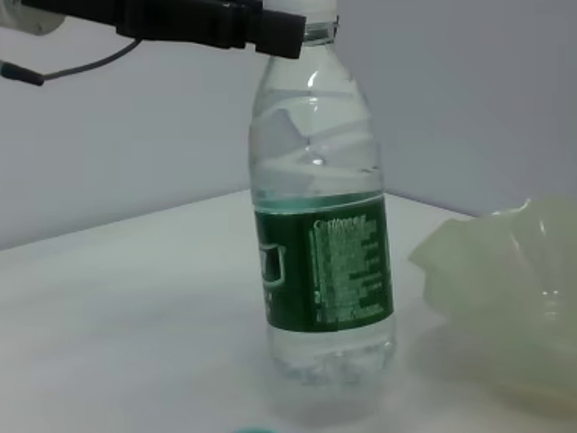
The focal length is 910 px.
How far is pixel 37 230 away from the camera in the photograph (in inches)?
33.54

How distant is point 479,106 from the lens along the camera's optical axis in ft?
2.33

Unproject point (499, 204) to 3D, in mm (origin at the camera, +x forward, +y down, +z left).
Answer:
(716, -9, -162)

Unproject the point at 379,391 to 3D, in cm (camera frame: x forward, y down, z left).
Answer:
(47.2, 9.0, -4.7)

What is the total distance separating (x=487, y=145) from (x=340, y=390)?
30.0cm

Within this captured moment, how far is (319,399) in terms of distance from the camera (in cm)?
47.1

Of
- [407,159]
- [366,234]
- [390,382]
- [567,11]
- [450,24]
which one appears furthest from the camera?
[407,159]

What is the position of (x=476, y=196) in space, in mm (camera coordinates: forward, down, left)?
(738, -16, -149)

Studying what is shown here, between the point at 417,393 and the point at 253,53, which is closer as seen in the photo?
the point at 417,393

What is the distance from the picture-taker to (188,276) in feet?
2.27

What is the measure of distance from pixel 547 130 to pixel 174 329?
293mm

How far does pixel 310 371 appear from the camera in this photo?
1.415 ft

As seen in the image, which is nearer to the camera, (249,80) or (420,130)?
(420,130)

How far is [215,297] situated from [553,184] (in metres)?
0.25

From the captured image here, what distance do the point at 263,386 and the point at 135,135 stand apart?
439mm

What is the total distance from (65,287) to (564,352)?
424mm

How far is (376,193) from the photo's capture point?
16.63 inches

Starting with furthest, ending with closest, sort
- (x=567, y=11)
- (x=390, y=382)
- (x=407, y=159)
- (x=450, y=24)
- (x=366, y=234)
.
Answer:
1. (x=407, y=159)
2. (x=450, y=24)
3. (x=567, y=11)
4. (x=390, y=382)
5. (x=366, y=234)

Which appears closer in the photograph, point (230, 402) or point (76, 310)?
point (230, 402)

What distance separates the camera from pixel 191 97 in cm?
89.0

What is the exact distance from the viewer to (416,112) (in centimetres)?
78.4

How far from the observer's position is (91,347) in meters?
0.57

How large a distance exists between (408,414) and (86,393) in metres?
0.18
